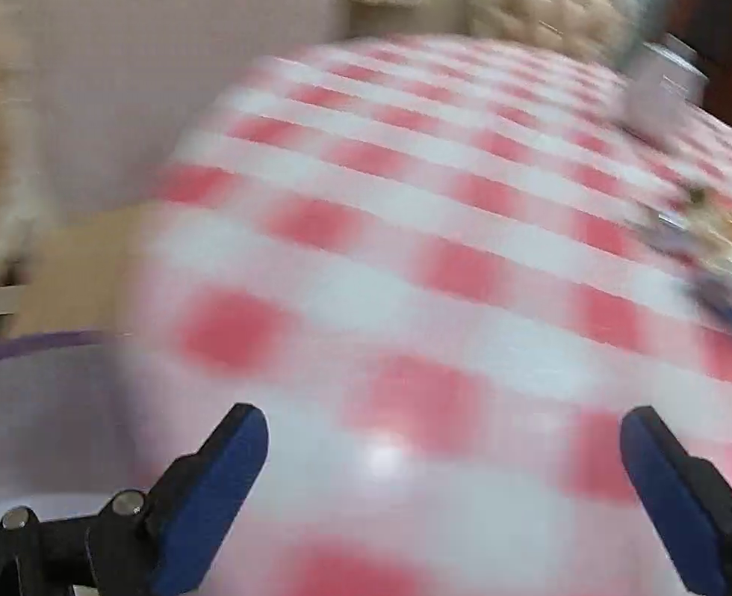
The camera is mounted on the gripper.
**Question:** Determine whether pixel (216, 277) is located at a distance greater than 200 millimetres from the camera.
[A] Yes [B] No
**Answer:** A

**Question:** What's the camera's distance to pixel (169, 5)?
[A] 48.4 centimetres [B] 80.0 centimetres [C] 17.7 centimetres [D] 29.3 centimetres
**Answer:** B

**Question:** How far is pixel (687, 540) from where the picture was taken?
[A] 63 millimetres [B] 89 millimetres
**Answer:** A

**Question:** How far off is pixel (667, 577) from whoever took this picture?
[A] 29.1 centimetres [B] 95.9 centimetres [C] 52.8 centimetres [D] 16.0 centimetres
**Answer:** D

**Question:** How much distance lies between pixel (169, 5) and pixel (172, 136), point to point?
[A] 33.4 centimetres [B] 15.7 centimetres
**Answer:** A

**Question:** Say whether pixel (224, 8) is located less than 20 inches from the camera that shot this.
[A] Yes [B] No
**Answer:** B

